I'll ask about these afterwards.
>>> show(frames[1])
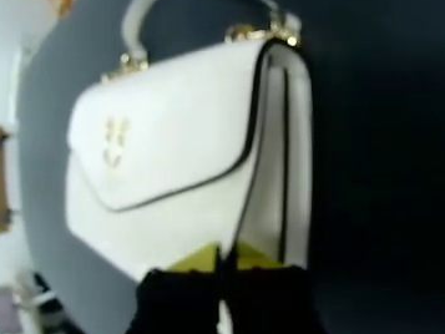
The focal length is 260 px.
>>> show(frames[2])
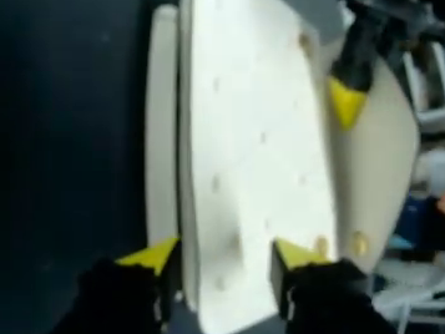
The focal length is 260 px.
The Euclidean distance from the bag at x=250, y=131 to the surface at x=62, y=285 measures 5 in.
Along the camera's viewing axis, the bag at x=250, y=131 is 6 in out.
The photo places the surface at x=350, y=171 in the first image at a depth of 5 in.
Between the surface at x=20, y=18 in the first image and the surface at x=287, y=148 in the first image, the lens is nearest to the surface at x=287, y=148 in the first image.
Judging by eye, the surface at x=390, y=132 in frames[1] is 4 in from the camera.
